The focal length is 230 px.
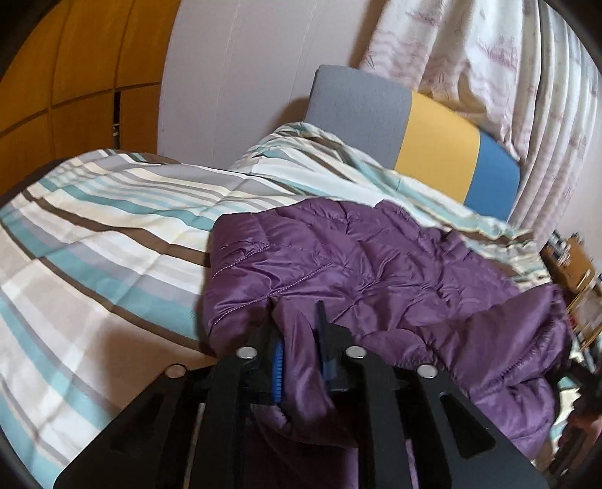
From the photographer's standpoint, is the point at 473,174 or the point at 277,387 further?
the point at 473,174

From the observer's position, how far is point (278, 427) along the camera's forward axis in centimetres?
8.3

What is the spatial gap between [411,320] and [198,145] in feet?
4.728

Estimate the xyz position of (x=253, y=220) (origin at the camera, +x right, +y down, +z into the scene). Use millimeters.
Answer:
(-45, -29, 214)

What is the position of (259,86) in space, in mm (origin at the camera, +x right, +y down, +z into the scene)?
(-218, -853, 967)

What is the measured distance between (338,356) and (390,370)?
21 mm

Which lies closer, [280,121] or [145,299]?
[145,299]

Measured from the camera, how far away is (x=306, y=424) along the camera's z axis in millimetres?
79

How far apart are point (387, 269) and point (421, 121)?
0.834 meters

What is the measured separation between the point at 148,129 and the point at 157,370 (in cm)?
150.0

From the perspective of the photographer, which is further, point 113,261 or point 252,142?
point 252,142

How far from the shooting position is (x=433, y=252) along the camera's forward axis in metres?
0.301

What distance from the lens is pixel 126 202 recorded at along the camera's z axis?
0.249m

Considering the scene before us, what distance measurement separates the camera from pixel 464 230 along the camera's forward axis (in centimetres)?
80.6

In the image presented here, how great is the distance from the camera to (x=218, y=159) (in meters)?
1.252

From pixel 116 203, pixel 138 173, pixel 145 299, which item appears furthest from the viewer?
pixel 138 173

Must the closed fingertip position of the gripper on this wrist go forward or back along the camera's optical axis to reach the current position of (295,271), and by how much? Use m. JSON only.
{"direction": "forward", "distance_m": 0.045}

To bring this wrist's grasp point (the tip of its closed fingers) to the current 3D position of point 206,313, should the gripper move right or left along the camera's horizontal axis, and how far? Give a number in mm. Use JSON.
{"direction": "left", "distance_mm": 62}

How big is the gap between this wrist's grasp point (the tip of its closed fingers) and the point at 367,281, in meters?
0.104

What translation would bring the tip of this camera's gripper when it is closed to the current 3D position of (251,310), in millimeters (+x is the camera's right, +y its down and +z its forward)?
(-30, 2, 9)

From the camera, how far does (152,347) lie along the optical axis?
138mm

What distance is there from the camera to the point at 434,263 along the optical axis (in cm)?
27.1

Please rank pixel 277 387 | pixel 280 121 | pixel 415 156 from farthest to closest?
pixel 280 121
pixel 415 156
pixel 277 387

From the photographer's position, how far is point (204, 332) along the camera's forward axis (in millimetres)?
160

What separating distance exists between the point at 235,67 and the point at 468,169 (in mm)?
1252

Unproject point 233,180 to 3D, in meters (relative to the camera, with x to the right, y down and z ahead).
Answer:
(-0.109, -0.114, 0.352)

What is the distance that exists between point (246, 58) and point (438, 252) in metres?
1.249
